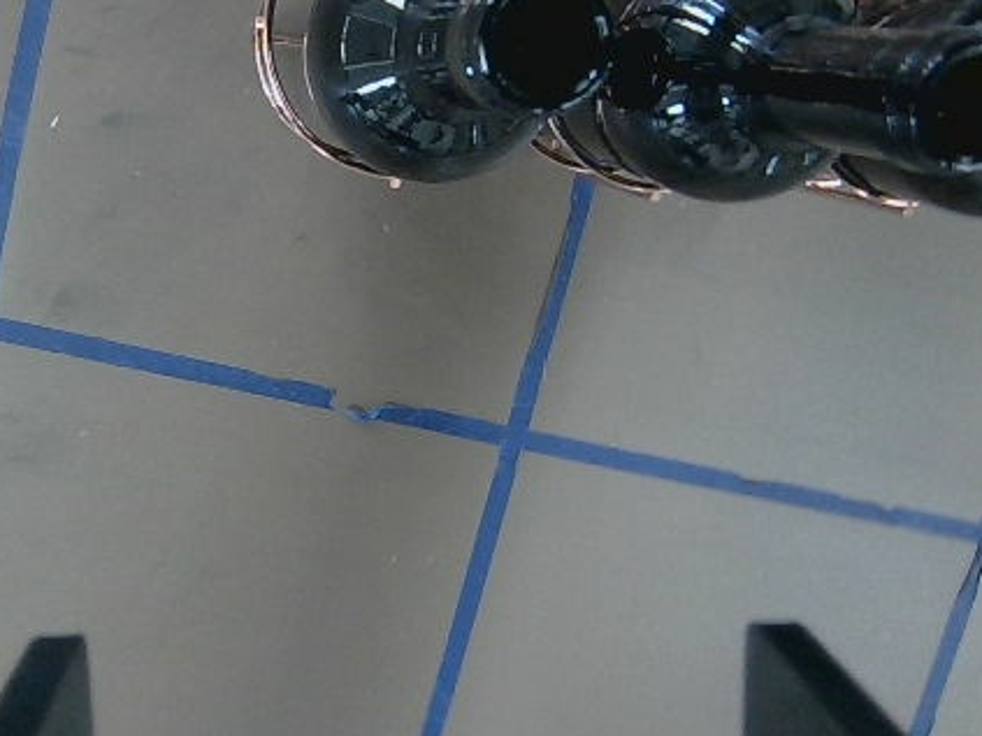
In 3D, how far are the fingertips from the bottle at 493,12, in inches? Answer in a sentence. Measured at the fingertips, my distance to the bottle at 493,12 is 4.4 inches.
